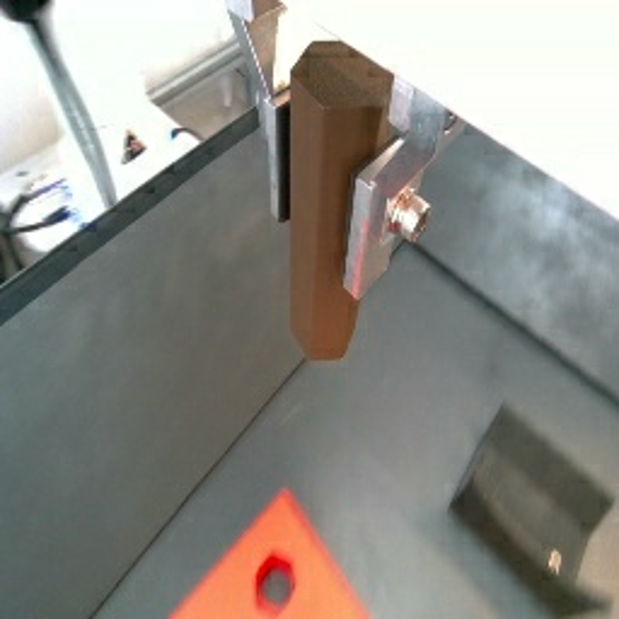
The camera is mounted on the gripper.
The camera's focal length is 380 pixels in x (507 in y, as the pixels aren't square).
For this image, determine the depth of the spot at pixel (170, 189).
409 mm

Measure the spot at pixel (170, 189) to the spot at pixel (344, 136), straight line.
338 mm

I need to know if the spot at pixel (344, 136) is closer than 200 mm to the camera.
yes

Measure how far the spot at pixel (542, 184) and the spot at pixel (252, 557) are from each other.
485 mm

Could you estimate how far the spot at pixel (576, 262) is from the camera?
475 mm

